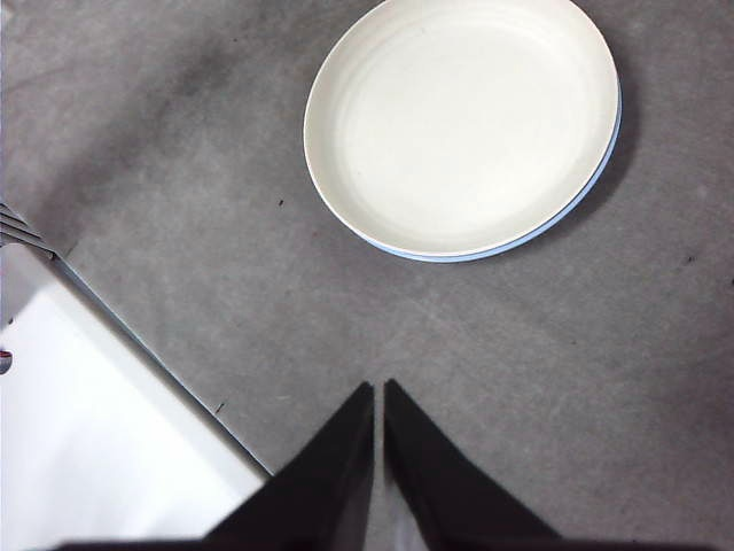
Operator: Please determine how far apart the white panel @ (103, 436) and the bench @ (171, 172) are. Round it.
Robot: 22cm
Operator: what depth is the white plate @ (466, 121) at
Round it.
Robot: 36cm
Operator: distance camera the white panel @ (103, 436)
Round it.
Robot: 39cm
Operator: How far is the white plate @ (466, 121) away from the blue plate @ (596, 172)? Round it.
Robot: 10cm
Operator: between the blue plate @ (596, 172) and the bench @ (171, 172) which is further from camera
Robot: the bench
Operator: Between the point at (82, 458) and the point at (702, 86), which is nearer the lens?
Robot: the point at (702, 86)
Operator: how far away is the point at (541, 39) from the camera in this shot
Round it.
Robot: 35cm
